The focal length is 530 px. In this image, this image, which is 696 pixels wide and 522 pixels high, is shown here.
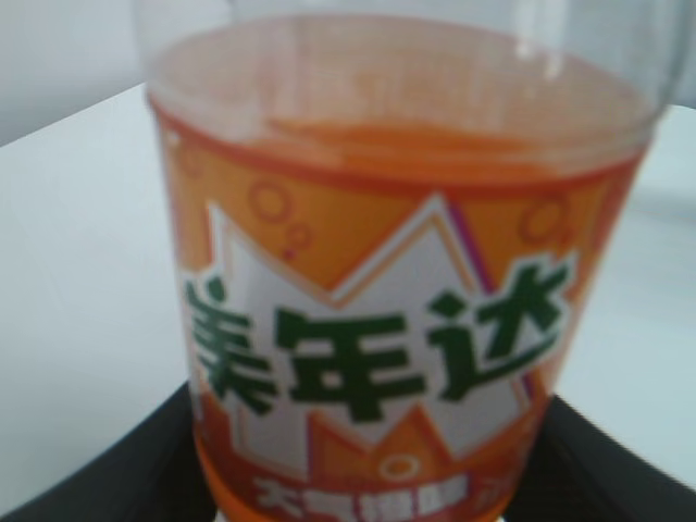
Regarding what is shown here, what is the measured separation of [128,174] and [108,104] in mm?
124

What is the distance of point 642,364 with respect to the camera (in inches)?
8.76

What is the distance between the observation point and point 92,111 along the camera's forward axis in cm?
42.0

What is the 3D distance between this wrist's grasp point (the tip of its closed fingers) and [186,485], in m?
0.043

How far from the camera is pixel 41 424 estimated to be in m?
0.194

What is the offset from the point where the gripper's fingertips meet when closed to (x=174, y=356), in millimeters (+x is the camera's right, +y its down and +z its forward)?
(-74, 11, 101)

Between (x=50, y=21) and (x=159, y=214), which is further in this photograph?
(x=50, y=21)

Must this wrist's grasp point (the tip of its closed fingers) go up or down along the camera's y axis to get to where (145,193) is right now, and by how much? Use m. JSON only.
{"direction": "up", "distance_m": 0.066}

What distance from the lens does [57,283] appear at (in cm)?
25.5

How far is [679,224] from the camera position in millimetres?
309

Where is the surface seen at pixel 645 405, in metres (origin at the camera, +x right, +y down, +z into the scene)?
(0.113, 0.062, 0.206)

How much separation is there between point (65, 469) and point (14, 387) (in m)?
0.048

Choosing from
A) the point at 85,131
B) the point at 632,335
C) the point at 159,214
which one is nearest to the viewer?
the point at 632,335

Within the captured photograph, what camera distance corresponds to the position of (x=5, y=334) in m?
0.229

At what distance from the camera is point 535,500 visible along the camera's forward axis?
0.303 feet

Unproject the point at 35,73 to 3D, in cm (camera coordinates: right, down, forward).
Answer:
(-25.1, -13.6, 43.3)

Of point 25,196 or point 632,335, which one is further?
point 25,196

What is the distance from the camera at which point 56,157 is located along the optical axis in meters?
0.357

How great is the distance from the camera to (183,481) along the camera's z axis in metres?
0.088

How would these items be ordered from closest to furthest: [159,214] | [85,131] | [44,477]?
1. [44,477]
2. [159,214]
3. [85,131]

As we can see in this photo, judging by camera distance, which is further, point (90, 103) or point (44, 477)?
point (90, 103)

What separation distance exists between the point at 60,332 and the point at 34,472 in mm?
67

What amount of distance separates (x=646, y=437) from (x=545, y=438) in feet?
0.445

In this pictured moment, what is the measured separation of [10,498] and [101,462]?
12.5 centimetres

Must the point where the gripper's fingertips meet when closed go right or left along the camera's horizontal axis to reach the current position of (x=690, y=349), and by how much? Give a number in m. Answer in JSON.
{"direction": "right", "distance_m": 0.143}

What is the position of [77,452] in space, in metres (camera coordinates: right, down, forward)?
(-0.093, 0.072, 0.185)

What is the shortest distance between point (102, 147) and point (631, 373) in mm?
342
